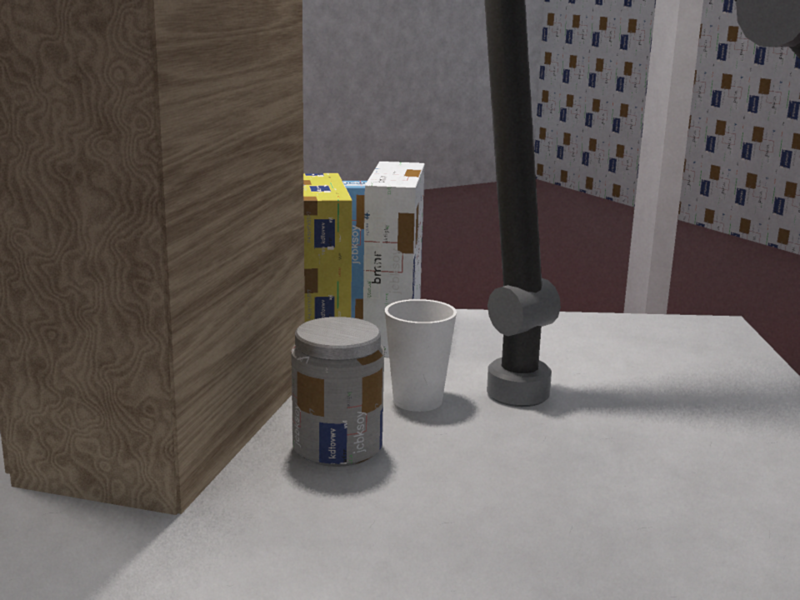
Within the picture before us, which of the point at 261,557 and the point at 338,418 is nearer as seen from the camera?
the point at 261,557

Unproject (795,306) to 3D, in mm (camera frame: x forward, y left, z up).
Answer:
(3463, -1406, -22)

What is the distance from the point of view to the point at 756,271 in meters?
3.87

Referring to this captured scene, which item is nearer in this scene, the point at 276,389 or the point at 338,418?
the point at 338,418

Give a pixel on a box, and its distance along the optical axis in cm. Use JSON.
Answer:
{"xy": [392, 239], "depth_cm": 114.4}

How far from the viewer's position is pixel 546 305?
1045 millimetres

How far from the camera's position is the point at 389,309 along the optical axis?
105.0 centimetres

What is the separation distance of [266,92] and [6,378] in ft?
1.15

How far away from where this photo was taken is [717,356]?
1.22m

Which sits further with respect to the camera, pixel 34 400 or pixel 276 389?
pixel 276 389

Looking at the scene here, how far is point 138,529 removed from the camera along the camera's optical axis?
815 millimetres

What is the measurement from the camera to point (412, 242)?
1142 mm

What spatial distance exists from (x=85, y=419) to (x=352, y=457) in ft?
0.80

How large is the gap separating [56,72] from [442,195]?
4358 mm

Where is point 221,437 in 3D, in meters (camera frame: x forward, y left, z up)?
(0.904, 0.166, -0.127)

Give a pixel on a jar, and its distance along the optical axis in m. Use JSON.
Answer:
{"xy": [337, 391], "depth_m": 0.895}

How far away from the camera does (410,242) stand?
3.749ft

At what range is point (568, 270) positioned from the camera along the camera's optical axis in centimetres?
381.8

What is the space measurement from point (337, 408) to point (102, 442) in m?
0.21
